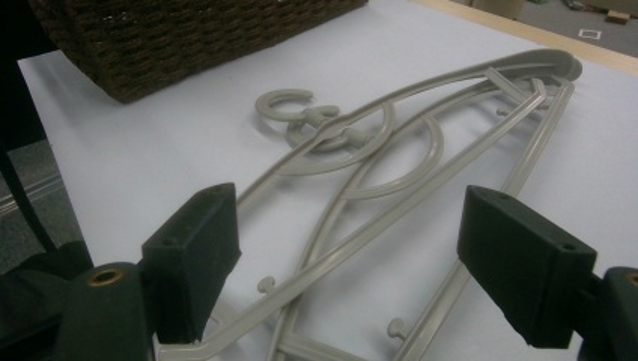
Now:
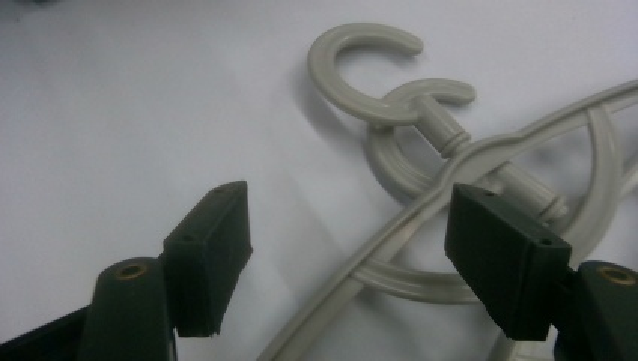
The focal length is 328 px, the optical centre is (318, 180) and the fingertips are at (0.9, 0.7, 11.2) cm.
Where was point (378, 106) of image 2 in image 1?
[287, 115]
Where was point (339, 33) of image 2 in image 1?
[270, 94]
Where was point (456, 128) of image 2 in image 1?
[323, 118]
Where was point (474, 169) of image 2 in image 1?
[330, 131]
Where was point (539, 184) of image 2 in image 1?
[360, 133]
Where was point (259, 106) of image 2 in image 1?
[234, 129]
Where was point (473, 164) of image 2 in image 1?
[329, 129]
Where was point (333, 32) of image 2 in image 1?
[267, 93]
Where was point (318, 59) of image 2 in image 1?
[260, 103]
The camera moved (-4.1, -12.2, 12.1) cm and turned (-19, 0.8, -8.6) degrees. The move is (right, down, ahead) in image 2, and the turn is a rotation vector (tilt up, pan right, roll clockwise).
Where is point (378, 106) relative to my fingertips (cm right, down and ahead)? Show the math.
In image 1: (287, 115)
Lens distortion: small
Without the rotation = (287, 115) rotated by (19, -0.8, 8.6) degrees = (298, -16)
Shift in y = -16 − 106 = -122 px
Pixels from centre = -16 − 180 = -196 px
Depth = (focal length × move down − pixels from centre × move ahead) / shift = (328 × (-12.2) − (-196) × 12.1) / (-122) = (-4001.6 − (-2371.6)) / (-122) = -1630 / (-122) = 13.4 cm
Right of the camera = (x − centre x) × depth / focal length = (378 − 318) × 13.4 / 328 = 2.5 cm
Down from the camera = (y − centre y) × depth / focal length = (106 − 180) × 13.4 / 328 = -3.0 cm
From the fingertips = (right, down, depth) − fingertips = (2.5, -3.0, 13.4) − (0.9, 0.7, 11.2) = (1.6, -3.7, 2.2) cm
Would closing now pinch that exact spot? no
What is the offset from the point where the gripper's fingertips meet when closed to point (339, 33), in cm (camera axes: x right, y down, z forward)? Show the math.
In image 1: (270, 94)
Lens distortion: small
Without the rotation = (270, 94) rotated by (19, -0.8, 8.6) degrees = (282, -47)
Shift in y = -47 − 33 = -80 px
Pixels from centre = -47 − 180 = -227 px
Depth = (focal length × move down − pixels from centre × move ahead) / shift = (328 × (-12.2) − (-227) × 12.1) / (-80) = (-4001.6 − (-2746.7)) / (-80) = -1254.9 / (-80) = 15.7 cm
Right of the camera = (x − centre x) × depth / focal length = (339 − 318) × 15.7 / 328 = 1.0 cm
Down from the camera = (y − centre y) × depth / focal length = (33 − 180) × 15.7 / 328 = -7.0 cm
From the fingertips = (right, down, depth) − fingertips = (1.0, -7.0, 15.7) − (0.9, 0.7, 11.2) = (0.1, -7.7, 4.5) cm
Would closing now pinch that exact spot? no
